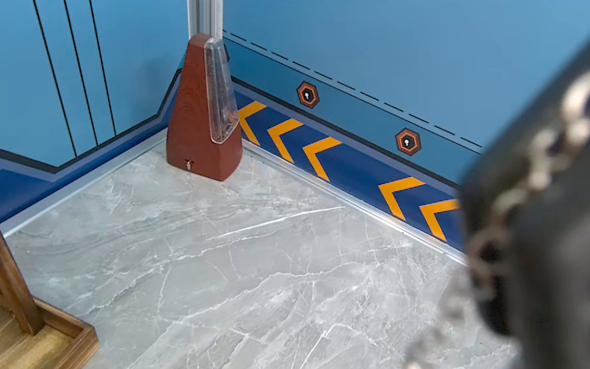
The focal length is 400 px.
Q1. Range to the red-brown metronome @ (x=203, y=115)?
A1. 0.628 meters

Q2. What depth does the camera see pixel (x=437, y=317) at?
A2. 0.523 meters

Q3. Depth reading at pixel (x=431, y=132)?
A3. 0.621 meters

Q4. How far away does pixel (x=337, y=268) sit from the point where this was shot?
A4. 0.574 meters

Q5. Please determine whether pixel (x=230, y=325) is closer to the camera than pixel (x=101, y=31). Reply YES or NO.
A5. YES

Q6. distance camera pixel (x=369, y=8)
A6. 0.588 meters

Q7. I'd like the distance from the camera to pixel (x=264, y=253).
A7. 0.581 meters

